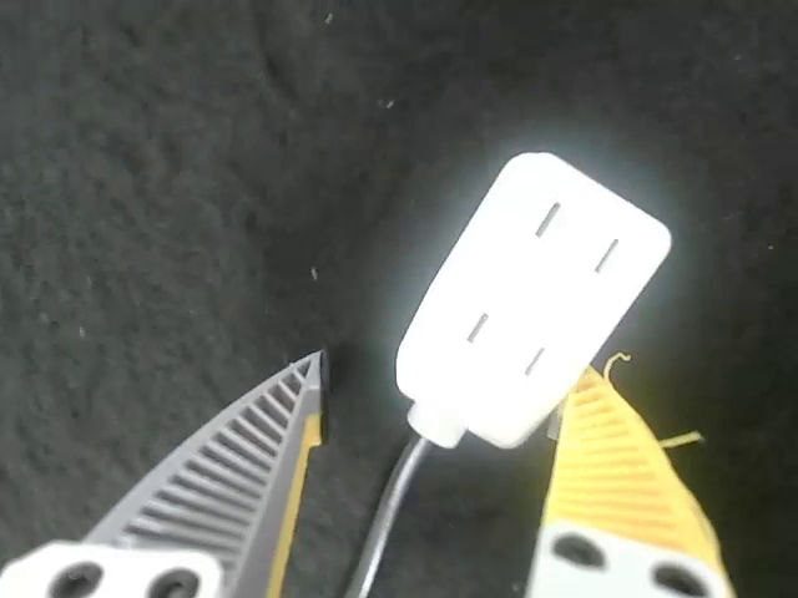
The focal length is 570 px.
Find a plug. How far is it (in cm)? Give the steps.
Position in the image: (552, 258)
Edges: (437, 443), (601, 185)
Size in pixels = sqrt((601 - 437)^2 + (443 - 185)^2) = 306 px
True size: about 5.5 cm
Depth = focal length * true size / size in pixels = 570 * 5.5 / 306 = 10.2 cm
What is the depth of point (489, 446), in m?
0.126
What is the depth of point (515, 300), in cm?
10.1
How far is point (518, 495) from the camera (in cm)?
12.7
